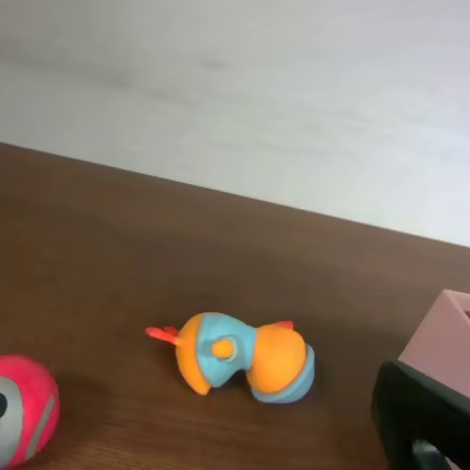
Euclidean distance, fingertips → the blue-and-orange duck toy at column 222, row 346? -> Straight-line range from the fingertips to the blue-and-orange duck toy at column 222, row 346: 19.3 cm.
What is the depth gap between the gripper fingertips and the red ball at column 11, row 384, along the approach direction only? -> The gripper's remaining advance to be level with the red ball at column 11, row 384 is 9.0 cm.
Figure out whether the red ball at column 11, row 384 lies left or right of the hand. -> To grasp the red ball at column 11, row 384, the jaws have to slide left.
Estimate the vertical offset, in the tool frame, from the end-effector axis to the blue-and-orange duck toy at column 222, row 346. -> The up/down move of the end effector in its own frame that lines it up with the blue-and-orange duck toy at column 222, row 346 is 11.8 cm down.
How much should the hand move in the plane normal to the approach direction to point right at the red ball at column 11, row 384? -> The sideways and vertical offset from the gripper's axis to the red ball at column 11, row 384 is 8.4 cm left and 9.2 cm down.
